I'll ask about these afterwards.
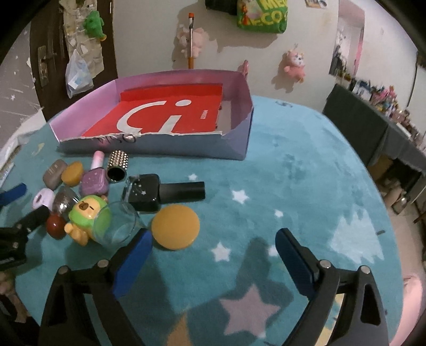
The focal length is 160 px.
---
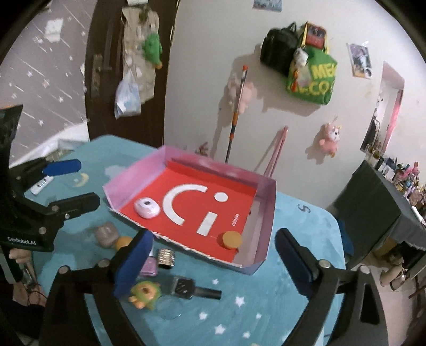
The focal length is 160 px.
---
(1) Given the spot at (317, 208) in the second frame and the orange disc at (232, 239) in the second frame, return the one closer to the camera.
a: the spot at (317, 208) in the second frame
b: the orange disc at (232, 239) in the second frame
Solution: b
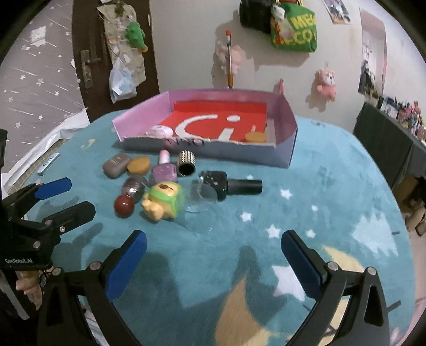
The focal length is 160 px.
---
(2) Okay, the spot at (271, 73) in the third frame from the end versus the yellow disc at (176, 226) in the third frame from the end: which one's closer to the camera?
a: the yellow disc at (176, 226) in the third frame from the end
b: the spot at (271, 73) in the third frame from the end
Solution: a
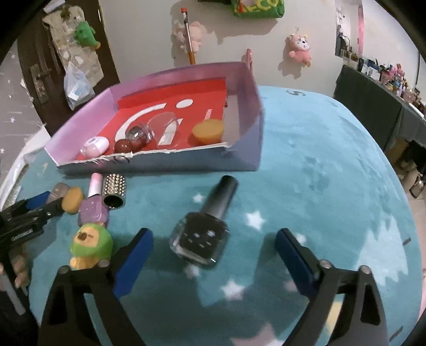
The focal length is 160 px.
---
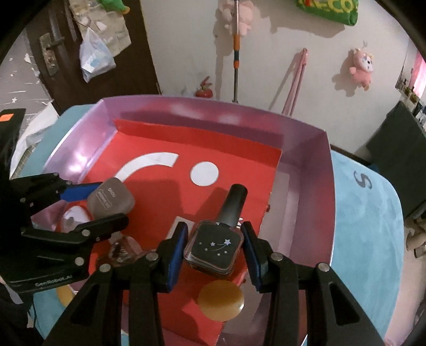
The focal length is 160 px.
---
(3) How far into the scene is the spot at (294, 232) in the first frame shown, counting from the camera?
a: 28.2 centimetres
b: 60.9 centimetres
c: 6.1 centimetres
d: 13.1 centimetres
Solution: d
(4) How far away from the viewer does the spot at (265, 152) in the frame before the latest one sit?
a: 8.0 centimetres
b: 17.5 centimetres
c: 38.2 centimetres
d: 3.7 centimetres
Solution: b
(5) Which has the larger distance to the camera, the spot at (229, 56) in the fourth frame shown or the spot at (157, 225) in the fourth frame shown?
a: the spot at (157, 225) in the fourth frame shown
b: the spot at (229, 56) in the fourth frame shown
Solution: b
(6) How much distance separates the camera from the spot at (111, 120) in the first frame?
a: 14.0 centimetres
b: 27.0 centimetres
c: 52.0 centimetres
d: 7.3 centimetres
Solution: b
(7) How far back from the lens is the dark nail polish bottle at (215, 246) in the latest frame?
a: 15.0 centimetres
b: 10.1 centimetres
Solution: b
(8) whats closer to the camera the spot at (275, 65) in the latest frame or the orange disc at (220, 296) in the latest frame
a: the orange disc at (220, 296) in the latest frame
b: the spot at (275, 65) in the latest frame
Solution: a
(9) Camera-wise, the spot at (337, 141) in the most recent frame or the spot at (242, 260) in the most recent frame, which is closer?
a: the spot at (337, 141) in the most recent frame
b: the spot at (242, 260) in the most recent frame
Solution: b
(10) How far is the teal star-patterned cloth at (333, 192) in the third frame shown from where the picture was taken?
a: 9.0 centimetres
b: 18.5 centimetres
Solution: b
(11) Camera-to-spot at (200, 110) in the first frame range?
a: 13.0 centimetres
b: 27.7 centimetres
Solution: b
